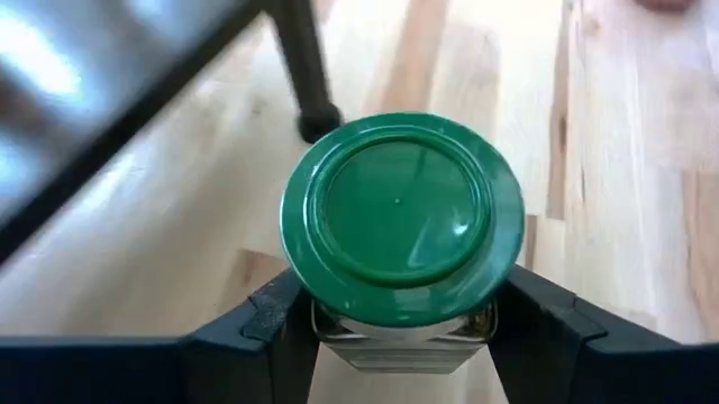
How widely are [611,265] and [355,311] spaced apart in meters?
0.186

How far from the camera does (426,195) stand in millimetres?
72

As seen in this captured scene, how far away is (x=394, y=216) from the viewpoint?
7.1 cm

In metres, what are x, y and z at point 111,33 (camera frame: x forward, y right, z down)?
(0.120, -0.083, -0.057)

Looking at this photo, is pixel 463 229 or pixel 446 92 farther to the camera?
pixel 446 92

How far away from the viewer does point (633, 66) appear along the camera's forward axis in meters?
0.247

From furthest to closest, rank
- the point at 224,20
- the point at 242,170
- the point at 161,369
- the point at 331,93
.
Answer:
the point at 331,93 > the point at 242,170 > the point at 224,20 > the point at 161,369

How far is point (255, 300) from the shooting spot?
0.245 ft

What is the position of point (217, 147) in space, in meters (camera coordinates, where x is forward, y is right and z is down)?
(0.235, -0.093, -0.037)

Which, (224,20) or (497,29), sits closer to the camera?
(224,20)

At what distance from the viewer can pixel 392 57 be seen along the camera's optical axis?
261 millimetres

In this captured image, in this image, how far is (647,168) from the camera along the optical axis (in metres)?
0.215

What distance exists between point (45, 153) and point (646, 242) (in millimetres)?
265

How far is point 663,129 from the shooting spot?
0.225m

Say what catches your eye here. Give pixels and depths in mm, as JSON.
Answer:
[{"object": "green-lidded jar", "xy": [401, 213], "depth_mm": 71}]

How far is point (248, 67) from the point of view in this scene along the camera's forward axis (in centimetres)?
26.2

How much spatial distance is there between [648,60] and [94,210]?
377 millimetres
